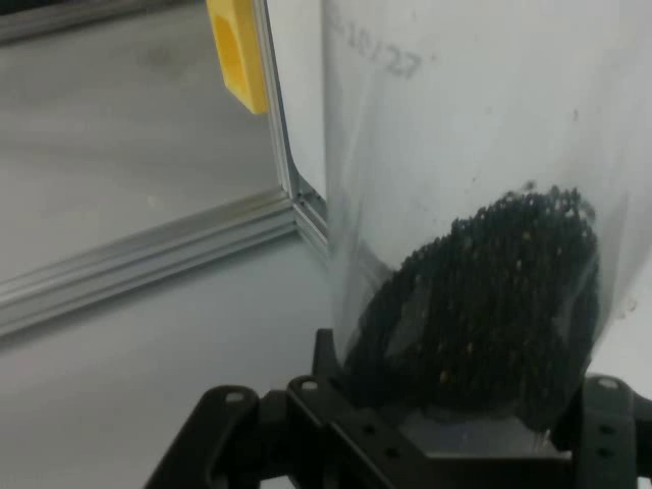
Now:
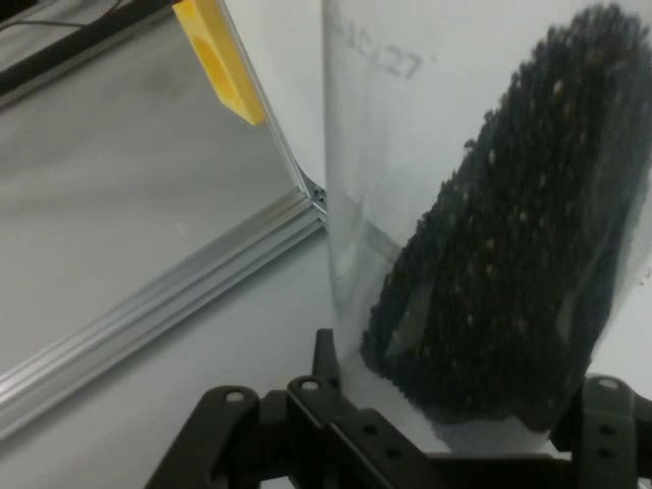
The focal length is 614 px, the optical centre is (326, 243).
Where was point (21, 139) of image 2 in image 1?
[7, 80]
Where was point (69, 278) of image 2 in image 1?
[26, 225]
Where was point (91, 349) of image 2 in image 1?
[35, 297]
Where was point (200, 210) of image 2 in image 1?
[176, 188]
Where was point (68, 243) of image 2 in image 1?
[33, 191]
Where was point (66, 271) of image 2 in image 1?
[24, 217]
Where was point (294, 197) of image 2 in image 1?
[276, 195]
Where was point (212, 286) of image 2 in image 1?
[174, 262]
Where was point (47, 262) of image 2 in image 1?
[6, 204]
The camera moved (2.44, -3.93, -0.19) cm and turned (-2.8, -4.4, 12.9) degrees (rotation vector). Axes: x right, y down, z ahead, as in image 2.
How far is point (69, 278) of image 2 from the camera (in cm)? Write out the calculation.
In image 1: (26, 225)
Lens distortion: small
With the camera's turn undone = (26, 225) rotated by (2.8, 4.4, -12.9) degrees = (82, 256)
Disparity in y = 256 - 278 = -22 px
Pixels from centre = 256 - 243 = 13 px
Depth = (focal length * move down - pixels from centre * move ahead) / disparity = (614 * (-3.93) - 13 * (-0.19)) / (-22) = (-2413.02 - (-2.47)) / (-22) = -2410.55 / (-22) = 109.6 cm
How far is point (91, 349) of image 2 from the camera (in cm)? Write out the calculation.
In image 1: (35, 297)
Lens distortion: small
With the camera's turn undone = (35, 297) rotated by (2.8, 4.4, -12.9) degrees = (107, 322)
Disparity in y = 322 - 349 = -27 px
Pixels from centre = 322 - 243 = 79 px
Depth = (focal length * move down - pixels from centre * move ahead) / disparity = (614 * (-3.93) - 79 * (-0.19)) / (-27) = (-2413.02 - (-15.01)) / (-27) = -2398.01 / (-27) = 88.8 cm
